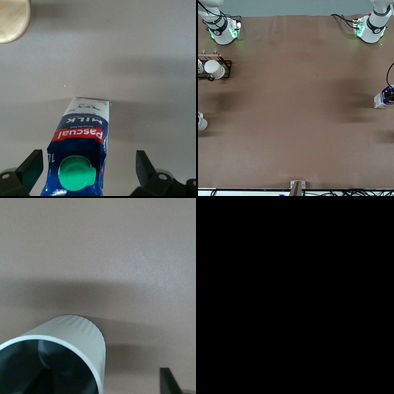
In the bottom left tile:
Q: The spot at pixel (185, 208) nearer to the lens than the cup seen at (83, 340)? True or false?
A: false
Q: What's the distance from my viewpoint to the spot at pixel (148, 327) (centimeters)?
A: 20.6 cm
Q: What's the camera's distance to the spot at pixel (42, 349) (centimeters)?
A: 21.7 cm
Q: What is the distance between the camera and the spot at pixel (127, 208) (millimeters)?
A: 200 mm
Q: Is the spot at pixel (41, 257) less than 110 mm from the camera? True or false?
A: false
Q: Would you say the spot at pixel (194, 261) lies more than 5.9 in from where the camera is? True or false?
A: true
